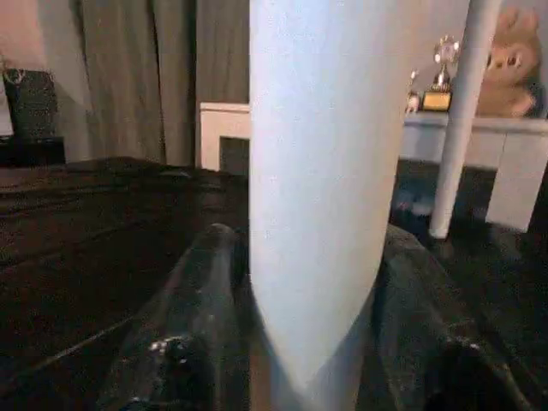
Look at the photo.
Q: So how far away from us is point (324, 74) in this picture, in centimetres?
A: The camera is 6.8 cm from point (324, 74).
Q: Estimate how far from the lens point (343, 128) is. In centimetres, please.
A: 7.0 cm from the camera.
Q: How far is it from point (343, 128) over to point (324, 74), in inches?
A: Roughly 0.5 in in a straight line.
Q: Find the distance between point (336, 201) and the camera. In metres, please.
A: Looks like 0.076 m.
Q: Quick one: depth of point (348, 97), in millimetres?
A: That's 68 mm.
